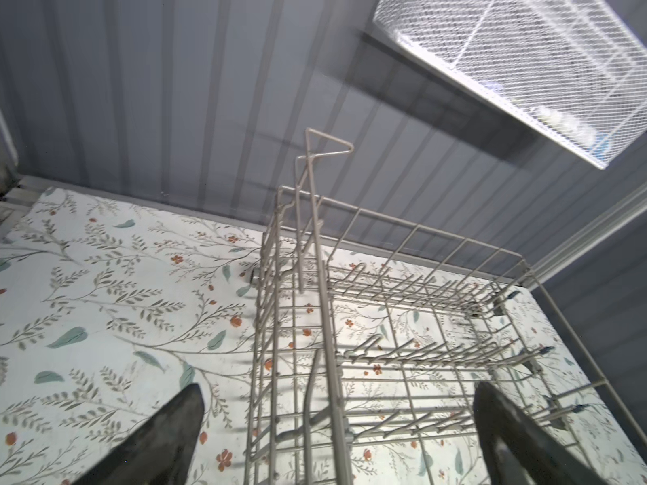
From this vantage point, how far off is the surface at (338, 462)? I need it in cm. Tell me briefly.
The surface at (338, 462) sits 11.9 cm from the camera.
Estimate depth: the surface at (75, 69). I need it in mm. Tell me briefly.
The camera sees the surface at (75, 69) at a depth of 356 mm.
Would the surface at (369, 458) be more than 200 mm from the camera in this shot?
Yes
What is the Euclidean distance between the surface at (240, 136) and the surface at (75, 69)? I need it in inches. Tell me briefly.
The Euclidean distance from the surface at (240, 136) to the surface at (75, 69) measures 7.9 in.
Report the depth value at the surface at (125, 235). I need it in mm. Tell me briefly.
The distance between the lens and the surface at (125, 235) is 413 mm.
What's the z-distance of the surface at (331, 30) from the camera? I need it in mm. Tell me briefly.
The surface at (331, 30) appears at a camera distance of 350 mm.
